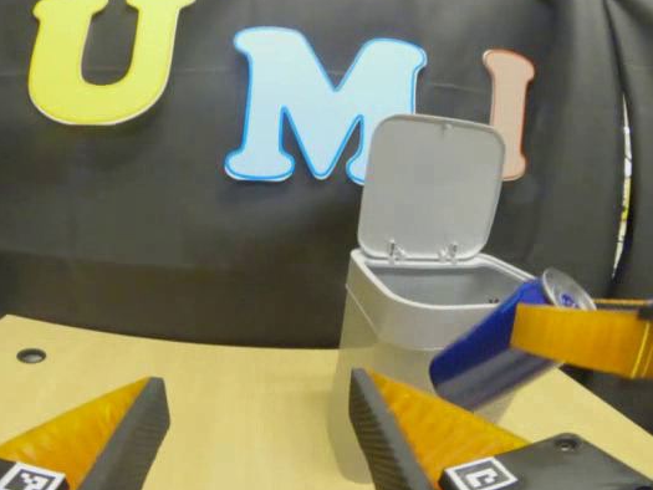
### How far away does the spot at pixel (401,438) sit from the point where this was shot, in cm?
10.6 cm

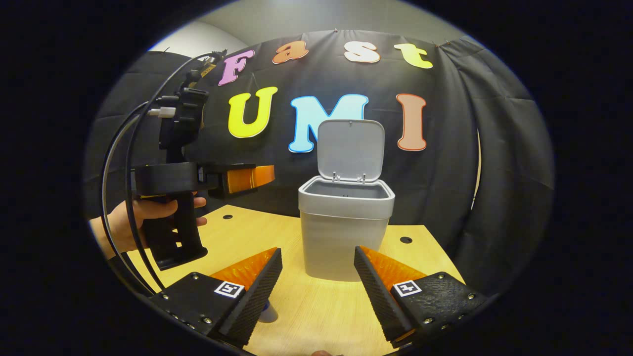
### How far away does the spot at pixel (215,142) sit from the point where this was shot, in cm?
74.5 cm

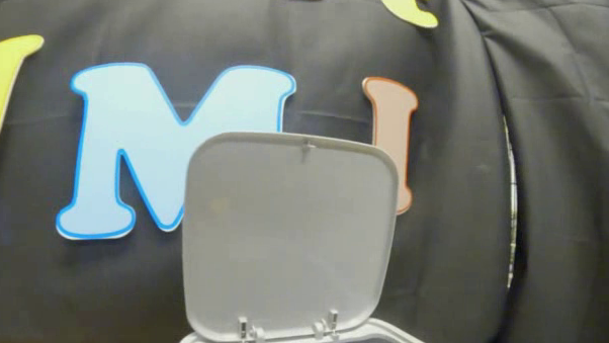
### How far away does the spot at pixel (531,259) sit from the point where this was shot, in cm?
66.5 cm

